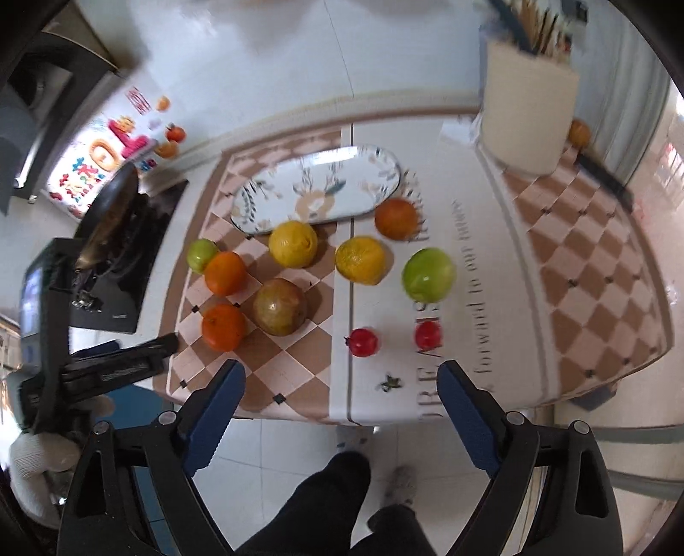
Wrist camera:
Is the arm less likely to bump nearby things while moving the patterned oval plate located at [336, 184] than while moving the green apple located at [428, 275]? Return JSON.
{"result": "no"}

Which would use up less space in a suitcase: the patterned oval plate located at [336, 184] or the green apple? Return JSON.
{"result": "the green apple"}

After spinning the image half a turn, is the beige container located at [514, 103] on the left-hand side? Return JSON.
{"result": "yes"}

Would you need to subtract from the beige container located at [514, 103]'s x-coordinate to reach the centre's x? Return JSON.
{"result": "yes"}

